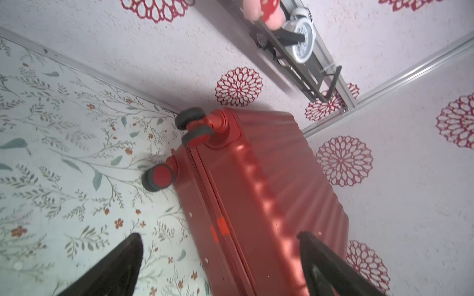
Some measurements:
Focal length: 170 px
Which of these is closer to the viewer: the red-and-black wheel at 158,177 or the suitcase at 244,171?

the suitcase

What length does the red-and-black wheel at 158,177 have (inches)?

2.7 in

